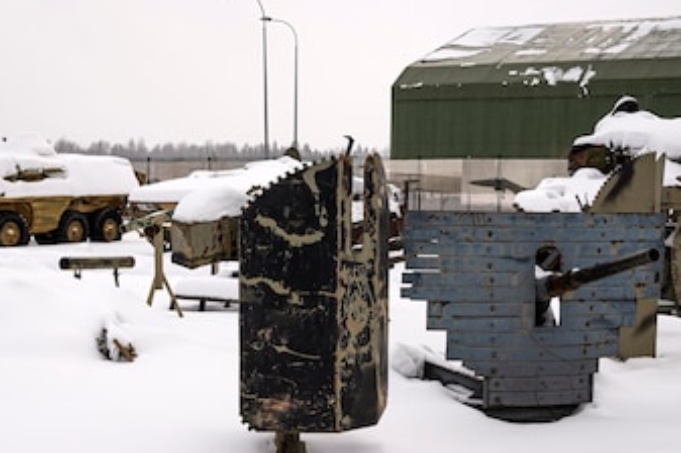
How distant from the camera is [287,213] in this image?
5812mm

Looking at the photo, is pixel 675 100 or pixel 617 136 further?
pixel 675 100

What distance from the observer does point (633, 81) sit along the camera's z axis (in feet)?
100

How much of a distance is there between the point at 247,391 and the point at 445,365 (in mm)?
2855

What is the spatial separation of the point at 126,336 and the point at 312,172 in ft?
14.2

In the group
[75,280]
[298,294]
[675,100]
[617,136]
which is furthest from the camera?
[675,100]

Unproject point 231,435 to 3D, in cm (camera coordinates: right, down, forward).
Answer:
(-71, 136, 667)

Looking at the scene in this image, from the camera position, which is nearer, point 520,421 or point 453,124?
point 520,421

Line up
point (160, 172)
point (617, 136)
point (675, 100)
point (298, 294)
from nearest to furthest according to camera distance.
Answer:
point (298, 294), point (617, 136), point (675, 100), point (160, 172)

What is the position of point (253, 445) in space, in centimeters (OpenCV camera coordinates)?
(-54, 137, 643)

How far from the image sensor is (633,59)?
3145 centimetres

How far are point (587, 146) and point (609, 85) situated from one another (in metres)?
12.4

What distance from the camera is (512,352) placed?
24.4 feet

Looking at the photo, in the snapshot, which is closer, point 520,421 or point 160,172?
point 520,421

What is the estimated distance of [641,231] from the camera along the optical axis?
26.2ft

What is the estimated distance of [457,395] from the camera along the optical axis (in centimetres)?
803

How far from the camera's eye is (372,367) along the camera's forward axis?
598cm

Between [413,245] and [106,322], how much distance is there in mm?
3589

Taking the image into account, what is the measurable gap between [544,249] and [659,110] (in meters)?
24.0

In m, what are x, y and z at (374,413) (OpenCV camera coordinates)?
(0.20, 1.08, 5.99)

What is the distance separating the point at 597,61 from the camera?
3179 cm

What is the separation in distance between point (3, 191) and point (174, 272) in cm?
679

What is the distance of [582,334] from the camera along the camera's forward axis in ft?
25.1
